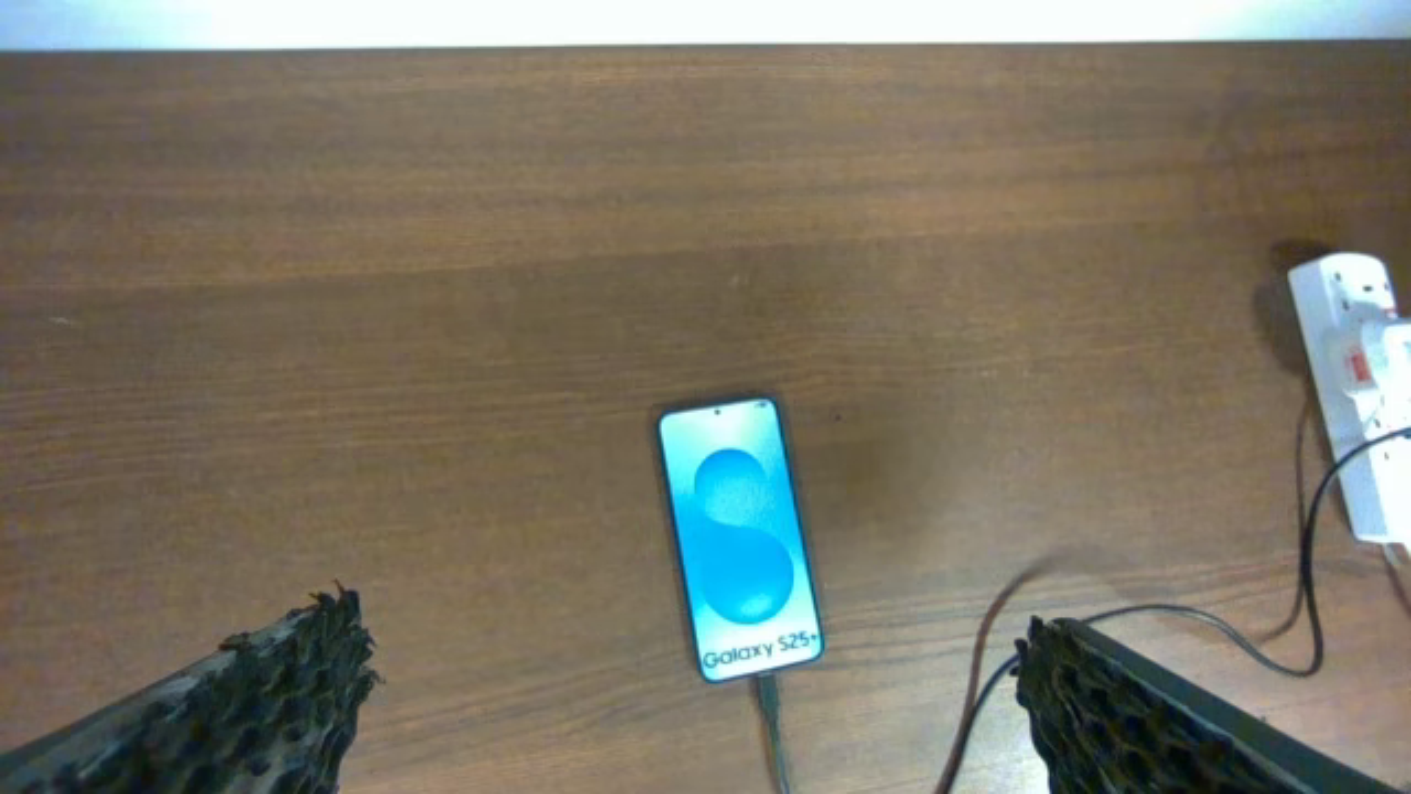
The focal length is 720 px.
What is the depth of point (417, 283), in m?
0.427
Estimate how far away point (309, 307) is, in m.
0.414
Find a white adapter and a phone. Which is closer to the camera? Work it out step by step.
White adapter: at (1354, 329), depth ≈ 49.2 cm
Phone: at (746, 576), depth ≈ 41.9 cm
Compare the depths: 41.9 < 49.2
Closer to the camera: phone
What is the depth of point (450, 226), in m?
0.437
